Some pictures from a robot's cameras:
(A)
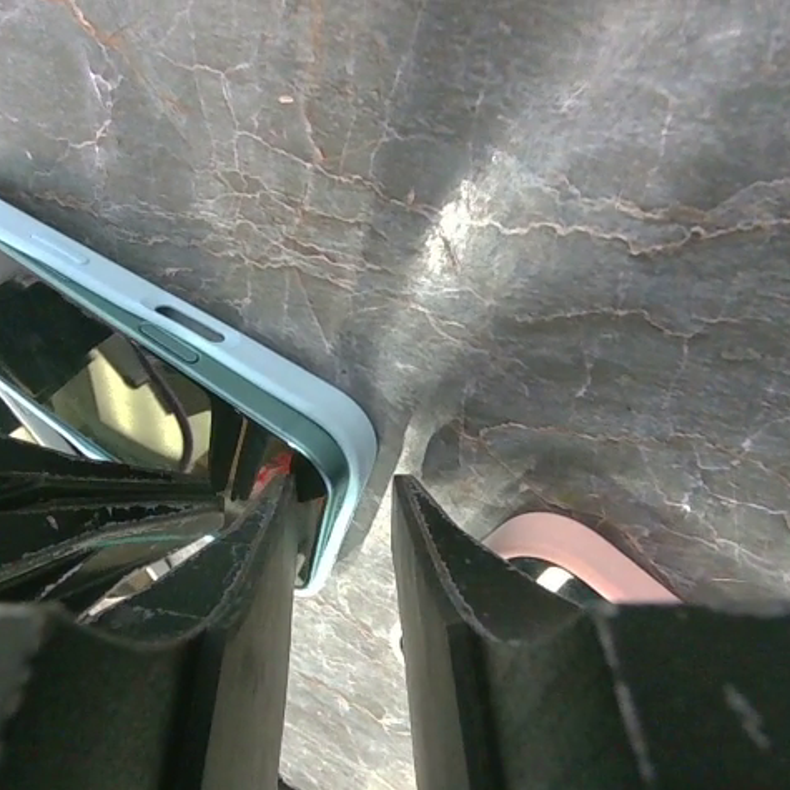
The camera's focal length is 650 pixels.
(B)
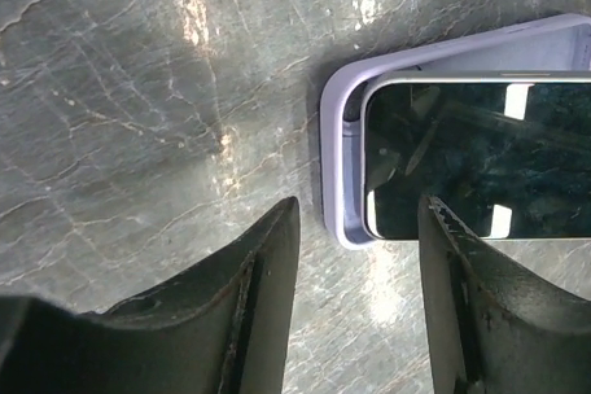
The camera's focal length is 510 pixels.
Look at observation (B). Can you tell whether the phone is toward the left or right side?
right
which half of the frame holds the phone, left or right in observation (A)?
left
